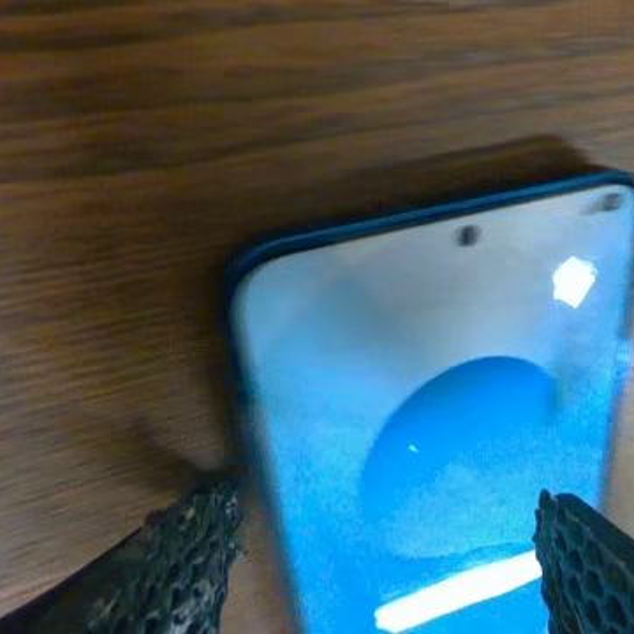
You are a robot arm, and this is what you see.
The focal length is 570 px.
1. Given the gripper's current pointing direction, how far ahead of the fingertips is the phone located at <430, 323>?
1.8 cm
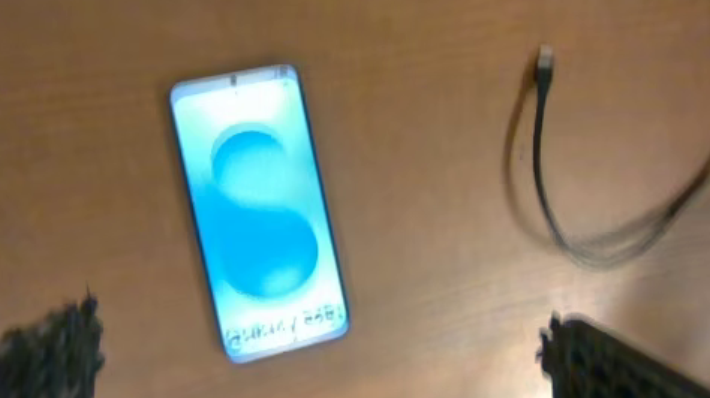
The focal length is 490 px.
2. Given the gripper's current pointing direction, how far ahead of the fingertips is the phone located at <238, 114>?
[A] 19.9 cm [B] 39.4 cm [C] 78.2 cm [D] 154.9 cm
[A]
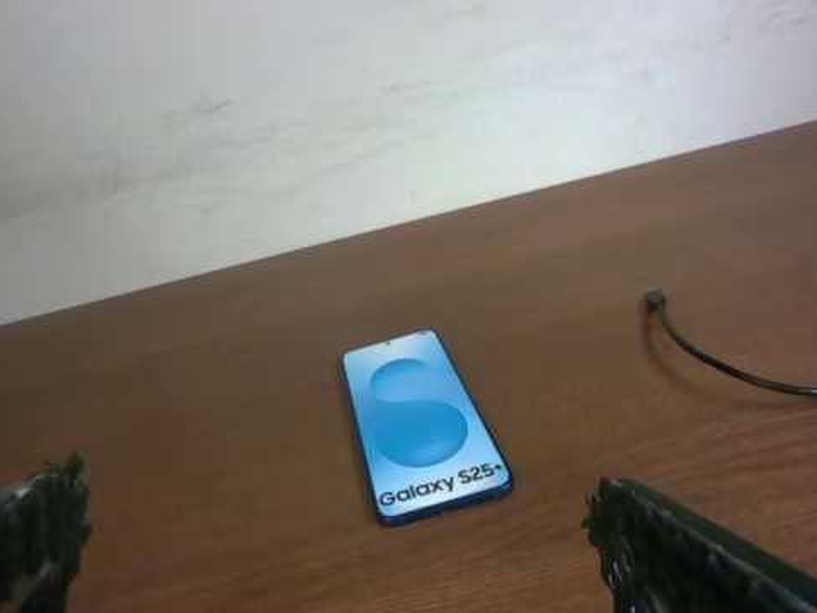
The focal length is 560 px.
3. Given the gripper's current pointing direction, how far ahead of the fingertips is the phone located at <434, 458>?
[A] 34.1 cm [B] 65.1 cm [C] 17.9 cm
[C]
